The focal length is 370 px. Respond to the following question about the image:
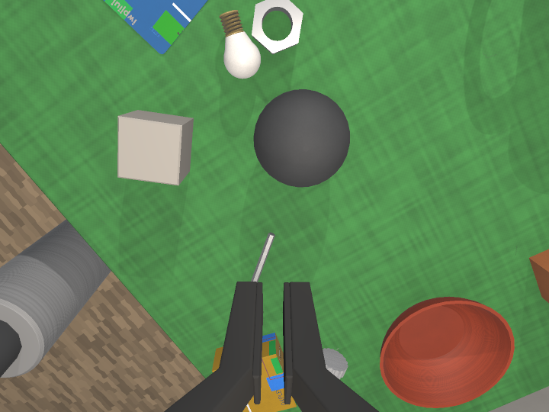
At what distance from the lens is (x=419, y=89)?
28.1 centimetres

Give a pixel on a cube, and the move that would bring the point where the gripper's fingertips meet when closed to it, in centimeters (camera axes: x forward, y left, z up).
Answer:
(154,146), offset (14.7, 8.0, 6.5)

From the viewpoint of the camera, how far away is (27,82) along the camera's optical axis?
0.900ft

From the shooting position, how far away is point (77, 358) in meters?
1.34

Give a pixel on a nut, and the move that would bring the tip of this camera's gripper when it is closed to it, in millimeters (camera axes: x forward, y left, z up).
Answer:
(292, 16), offset (144, -12, 151)

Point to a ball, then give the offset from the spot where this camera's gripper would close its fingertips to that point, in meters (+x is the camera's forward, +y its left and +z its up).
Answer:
[301,138], offset (0.123, -0.017, 0.066)

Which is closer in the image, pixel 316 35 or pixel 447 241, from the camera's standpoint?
pixel 316 35

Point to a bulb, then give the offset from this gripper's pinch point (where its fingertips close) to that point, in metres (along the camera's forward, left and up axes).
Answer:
(239, 47), offset (0.143, 0.023, 0.131)

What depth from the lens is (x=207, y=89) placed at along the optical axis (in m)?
0.28

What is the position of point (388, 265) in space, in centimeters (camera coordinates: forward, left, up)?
(33.2, -10.2, -5.3)

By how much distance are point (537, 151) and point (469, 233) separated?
3.30 inches

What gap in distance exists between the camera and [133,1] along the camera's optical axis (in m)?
0.26

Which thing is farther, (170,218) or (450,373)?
(450,373)

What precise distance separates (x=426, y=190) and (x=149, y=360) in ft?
4.33

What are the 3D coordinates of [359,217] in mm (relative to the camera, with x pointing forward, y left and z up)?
(316, -72, -10)

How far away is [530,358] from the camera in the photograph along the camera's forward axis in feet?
1.22

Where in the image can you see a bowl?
[445,352]

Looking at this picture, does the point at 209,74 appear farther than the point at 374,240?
No

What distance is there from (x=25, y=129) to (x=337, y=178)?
24.7cm

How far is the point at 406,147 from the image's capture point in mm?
296

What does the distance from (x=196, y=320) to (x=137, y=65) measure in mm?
225

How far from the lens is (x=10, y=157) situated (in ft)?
3.56
